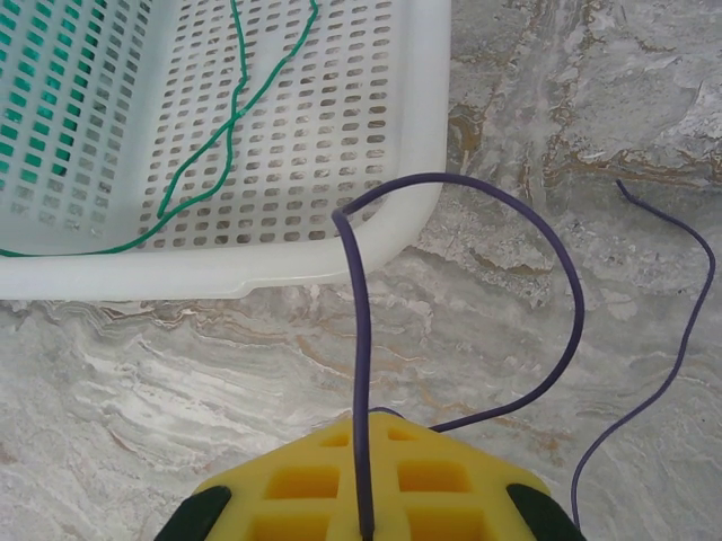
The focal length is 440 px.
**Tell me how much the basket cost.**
I can't tell the basket's price from the photo.

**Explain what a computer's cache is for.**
A cache keeps frequently used data close at hand so the computer can get to it faster.

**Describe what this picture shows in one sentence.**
A yellow gripper is near a purple cord on a grey marbled surface, beside a white perforated basket with a green cord in it.

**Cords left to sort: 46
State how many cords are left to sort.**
46 cords

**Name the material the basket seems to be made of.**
White plastic

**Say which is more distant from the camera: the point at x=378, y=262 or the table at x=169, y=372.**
The table at x=169, y=372

